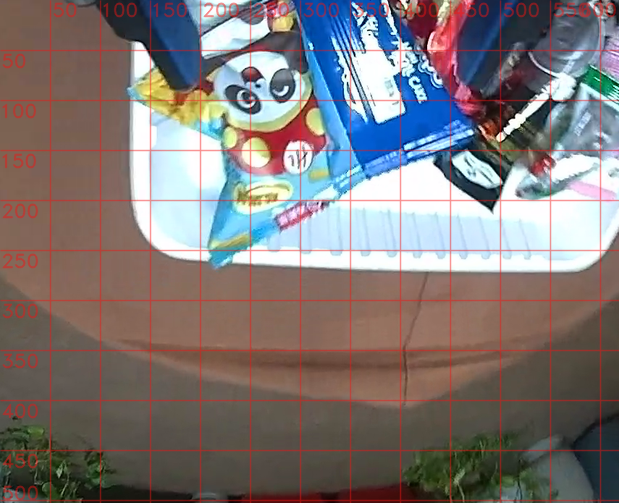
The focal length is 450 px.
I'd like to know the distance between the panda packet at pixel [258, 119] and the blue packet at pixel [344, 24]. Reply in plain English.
As the crow flies, the panda packet at pixel [258, 119] to the blue packet at pixel [344, 24] is 1.7 inches.

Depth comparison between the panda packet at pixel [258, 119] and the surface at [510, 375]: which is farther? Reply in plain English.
Between the panda packet at pixel [258, 119] and the surface at [510, 375], the greater distance from the camera belongs to the surface at [510, 375].

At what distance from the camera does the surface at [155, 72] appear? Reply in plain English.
Measured from the camera, the surface at [155, 72] is 5.3 inches away.

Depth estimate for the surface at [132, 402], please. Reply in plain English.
From the lens, the surface at [132, 402] is about 43.1 inches away.

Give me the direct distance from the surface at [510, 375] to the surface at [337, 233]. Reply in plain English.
Between the surface at [510, 375] and the surface at [337, 233], the distance is 50.1 inches.

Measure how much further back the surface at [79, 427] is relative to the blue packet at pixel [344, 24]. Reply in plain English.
How much farther the surface at [79, 427] is than the blue packet at pixel [344, 24] from the camera: 40.8 inches.

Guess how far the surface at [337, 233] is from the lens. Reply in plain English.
From the viewpoint of this photo, the surface at [337, 233] is 8.1 inches away.

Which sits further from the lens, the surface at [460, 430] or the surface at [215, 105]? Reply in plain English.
Checking the surface at [215, 105] against the surface at [460, 430], the farther from the camera turns out to be the surface at [460, 430].

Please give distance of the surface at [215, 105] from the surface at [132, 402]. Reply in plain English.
The distance of the surface at [215, 105] from the surface at [132, 402] is about 45.5 inches.

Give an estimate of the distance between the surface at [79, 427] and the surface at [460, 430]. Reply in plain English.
The distance separating the surface at [79, 427] and the surface at [460, 430] is roughly 49.6 inches.

